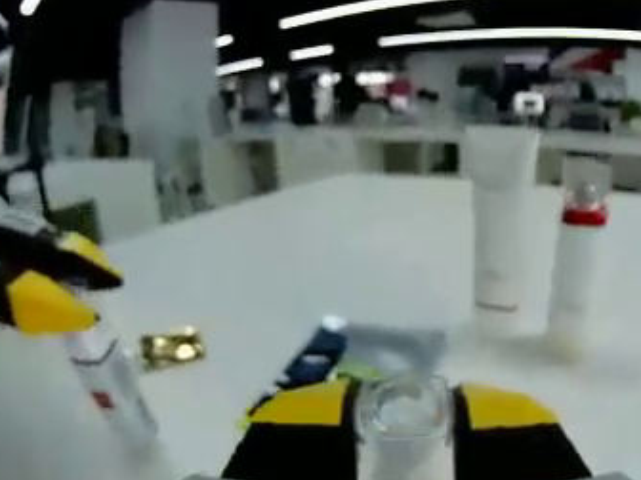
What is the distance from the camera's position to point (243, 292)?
0.51 metres

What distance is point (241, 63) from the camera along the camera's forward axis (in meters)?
4.95

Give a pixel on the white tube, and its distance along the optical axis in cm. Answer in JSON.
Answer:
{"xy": [500, 223], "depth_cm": 30.3}

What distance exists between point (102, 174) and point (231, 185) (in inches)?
76.51

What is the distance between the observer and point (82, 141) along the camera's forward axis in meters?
4.56

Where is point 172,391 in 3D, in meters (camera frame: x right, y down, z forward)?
(-0.133, 0.130, 0.319)

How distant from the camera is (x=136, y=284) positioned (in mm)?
540

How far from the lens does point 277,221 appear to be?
0.82 metres

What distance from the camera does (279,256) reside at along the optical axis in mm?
627

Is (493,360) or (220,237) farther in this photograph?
(220,237)

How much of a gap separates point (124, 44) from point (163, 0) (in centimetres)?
78.2

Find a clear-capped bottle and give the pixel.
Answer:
(403,473)

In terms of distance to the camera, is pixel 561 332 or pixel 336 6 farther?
pixel 336 6

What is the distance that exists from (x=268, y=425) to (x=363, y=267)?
470 millimetres

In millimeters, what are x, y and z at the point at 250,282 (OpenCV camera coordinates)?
(-94, 57, 536)

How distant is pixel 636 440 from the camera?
193mm

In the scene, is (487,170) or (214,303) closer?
(487,170)

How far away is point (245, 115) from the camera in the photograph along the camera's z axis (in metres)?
4.54

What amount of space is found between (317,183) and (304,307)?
2.601ft
